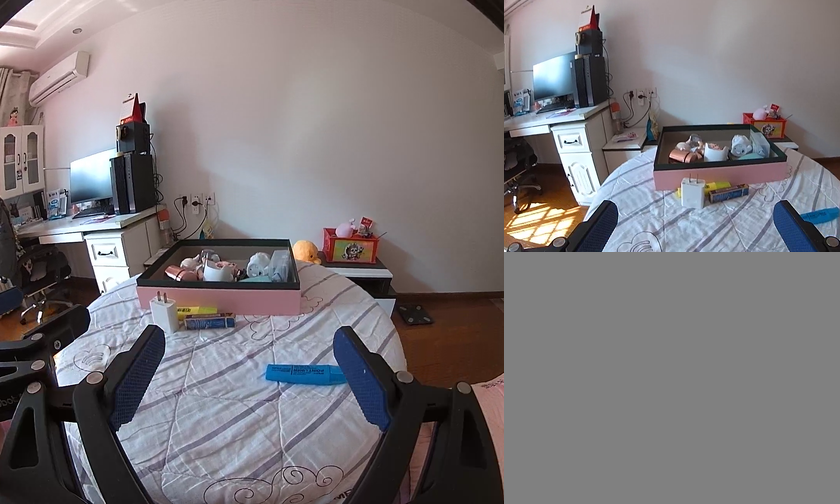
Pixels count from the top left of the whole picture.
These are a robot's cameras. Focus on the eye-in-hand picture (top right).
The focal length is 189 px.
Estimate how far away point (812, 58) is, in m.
1.40
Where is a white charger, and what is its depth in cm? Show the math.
Pixel: (692, 193)
Opposite edges: (680, 192), (705, 194)
Size in pixels = √((705 − 680)² + (194 − 192)²) = 25 px
Actual size ≈ 4.2 cm
Depth = focal length × actual size / size in pixels = 189 × 4.2 / 25 = 31.8 cm
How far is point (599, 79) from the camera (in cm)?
122.6
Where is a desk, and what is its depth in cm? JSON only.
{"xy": [554, 121], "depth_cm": 98.4}
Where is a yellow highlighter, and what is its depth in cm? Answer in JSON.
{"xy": [718, 185], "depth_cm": 36.0}
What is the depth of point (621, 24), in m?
1.24
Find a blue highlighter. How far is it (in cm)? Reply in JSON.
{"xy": [820, 216], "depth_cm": 25.3}
